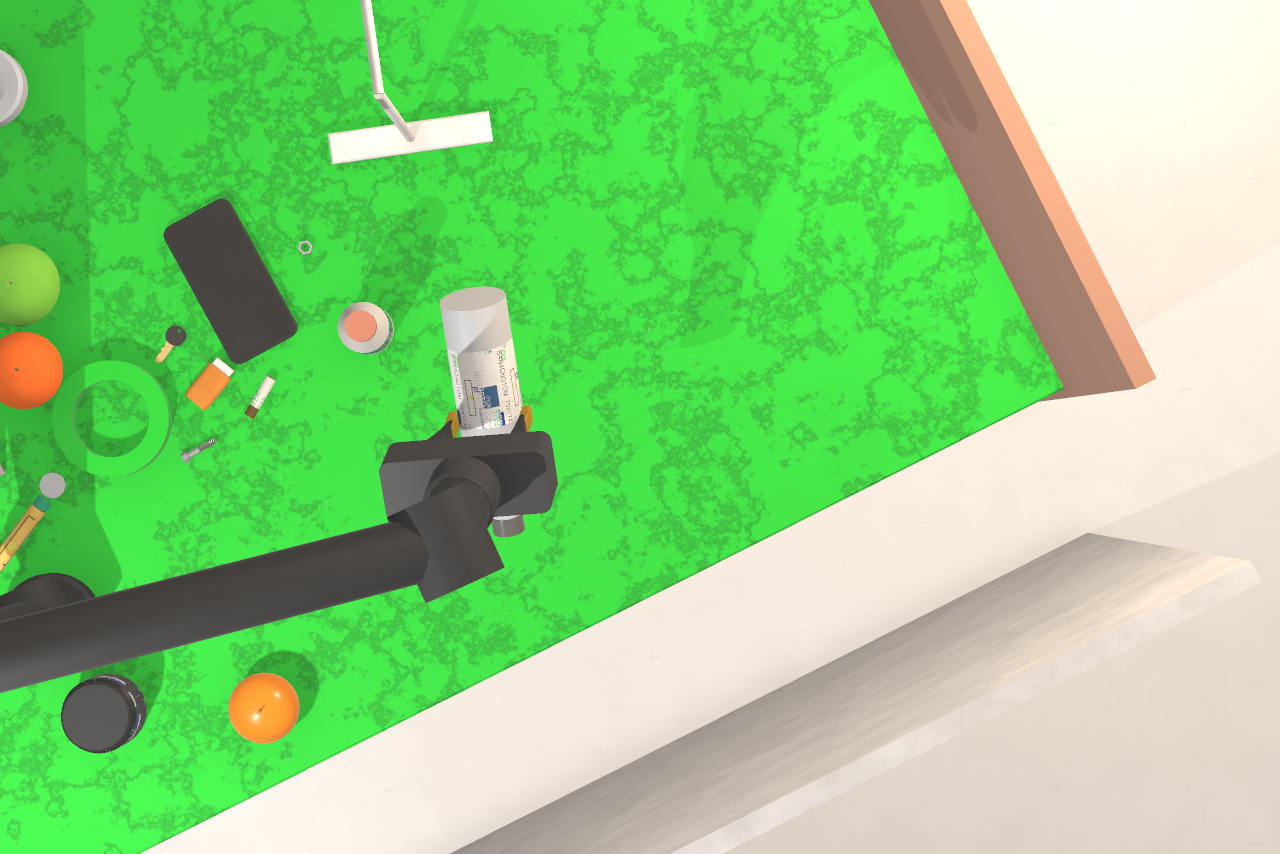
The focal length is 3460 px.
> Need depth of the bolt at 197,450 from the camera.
The camera is 3.4 m from the bolt at 197,450.
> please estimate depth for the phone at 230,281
About 3.4 m from the camera.
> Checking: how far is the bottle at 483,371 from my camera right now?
About 3.1 m from the camera.
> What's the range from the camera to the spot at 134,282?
Its depth is about 3.4 m.
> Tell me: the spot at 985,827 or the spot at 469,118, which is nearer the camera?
The spot at 469,118, by the look of it.
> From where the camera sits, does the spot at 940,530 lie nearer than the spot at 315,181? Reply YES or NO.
NO
